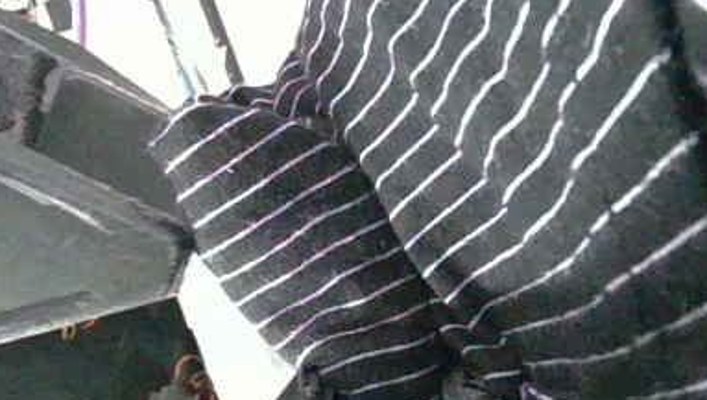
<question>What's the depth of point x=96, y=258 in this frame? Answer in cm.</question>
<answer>About 13.3 cm</answer>
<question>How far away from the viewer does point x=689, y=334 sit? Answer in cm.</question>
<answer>About 7.8 cm</answer>
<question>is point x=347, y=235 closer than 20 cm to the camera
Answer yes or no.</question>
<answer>Yes</answer>
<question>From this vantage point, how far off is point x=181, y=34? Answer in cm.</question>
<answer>About 30.3 cm</answer>
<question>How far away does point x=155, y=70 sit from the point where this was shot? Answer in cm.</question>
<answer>About 38.1 cm</answer>
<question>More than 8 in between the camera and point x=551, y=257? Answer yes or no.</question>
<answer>No</answer>
